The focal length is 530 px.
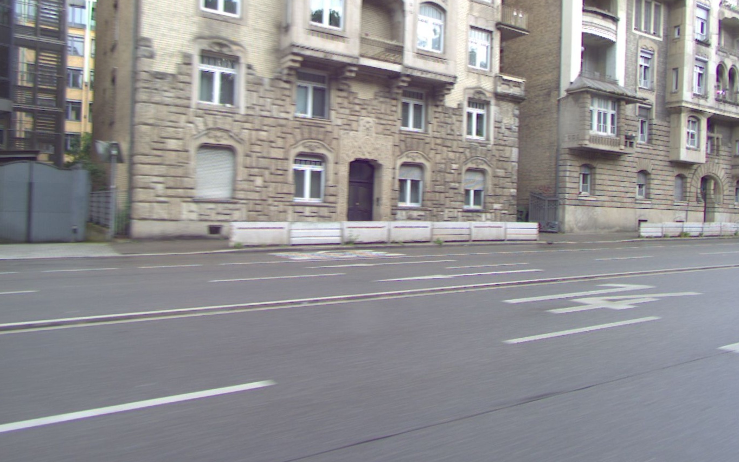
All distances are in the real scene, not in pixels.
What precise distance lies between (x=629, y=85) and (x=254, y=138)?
25.3m

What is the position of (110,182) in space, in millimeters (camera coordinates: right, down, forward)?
(-11261, -2019, 22235)

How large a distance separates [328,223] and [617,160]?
22.3m

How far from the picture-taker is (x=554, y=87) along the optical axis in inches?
1229

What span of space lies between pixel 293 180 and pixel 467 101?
1028 centimetres

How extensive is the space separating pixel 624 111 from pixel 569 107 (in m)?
5.63

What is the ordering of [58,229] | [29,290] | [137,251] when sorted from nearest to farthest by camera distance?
[29,290] < [137,251] < [58,229]

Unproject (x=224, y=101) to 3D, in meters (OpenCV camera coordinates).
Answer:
(-5.51, -4.70, 19.57)

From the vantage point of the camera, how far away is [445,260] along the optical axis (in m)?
14.4

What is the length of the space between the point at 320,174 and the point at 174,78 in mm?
6984

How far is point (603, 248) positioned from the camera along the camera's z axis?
19291mm

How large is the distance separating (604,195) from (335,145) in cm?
1882

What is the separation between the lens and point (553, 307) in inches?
316

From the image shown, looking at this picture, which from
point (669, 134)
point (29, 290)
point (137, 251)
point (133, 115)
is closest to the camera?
point (29, 290)

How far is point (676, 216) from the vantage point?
124 ft

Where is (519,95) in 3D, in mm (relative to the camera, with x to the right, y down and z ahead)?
(7714, -6784, 28210)

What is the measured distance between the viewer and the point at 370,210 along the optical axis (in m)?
24.1

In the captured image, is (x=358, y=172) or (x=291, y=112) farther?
(x=358, y=172)

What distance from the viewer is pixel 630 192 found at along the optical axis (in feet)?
114

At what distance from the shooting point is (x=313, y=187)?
74.1 feet

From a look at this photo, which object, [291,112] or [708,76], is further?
[708,76]

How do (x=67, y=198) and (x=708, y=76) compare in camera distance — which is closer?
(x=67, y=198)

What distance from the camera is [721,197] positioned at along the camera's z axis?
4086cm
